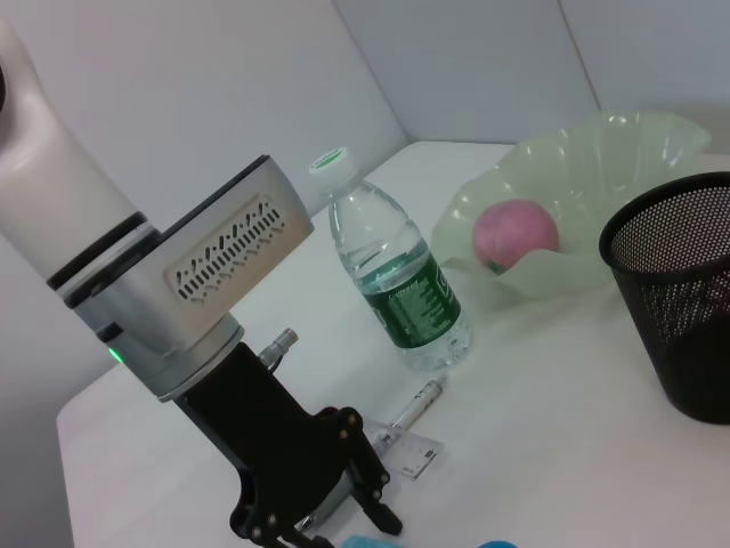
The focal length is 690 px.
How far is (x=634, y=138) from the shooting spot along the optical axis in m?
0.578

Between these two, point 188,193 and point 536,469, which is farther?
point 188,193

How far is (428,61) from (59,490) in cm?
71.6

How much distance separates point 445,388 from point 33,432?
0.606m

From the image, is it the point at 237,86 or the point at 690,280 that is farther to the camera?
the point at 237,86

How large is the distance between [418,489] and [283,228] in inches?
7.61

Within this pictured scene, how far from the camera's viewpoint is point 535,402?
446mm

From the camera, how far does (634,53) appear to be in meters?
0.574

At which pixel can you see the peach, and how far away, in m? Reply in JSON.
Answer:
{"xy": [517, 231], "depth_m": 0.532}

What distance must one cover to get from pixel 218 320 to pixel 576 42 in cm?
45.0

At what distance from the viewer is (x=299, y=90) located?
0.939 meters

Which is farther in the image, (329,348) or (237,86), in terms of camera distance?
(237,86)

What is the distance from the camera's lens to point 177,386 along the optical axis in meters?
0.327

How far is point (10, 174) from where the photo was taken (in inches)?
11.85

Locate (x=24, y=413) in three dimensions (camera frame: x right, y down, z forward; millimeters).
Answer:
(-427, 169, 856)

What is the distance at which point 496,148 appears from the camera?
82.4 cm

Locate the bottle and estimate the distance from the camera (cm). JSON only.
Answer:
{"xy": [400, 280], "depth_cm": 48.6}

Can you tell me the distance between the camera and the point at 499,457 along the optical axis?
42.3cm

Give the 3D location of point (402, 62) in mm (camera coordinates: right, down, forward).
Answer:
(38, -276, 894)
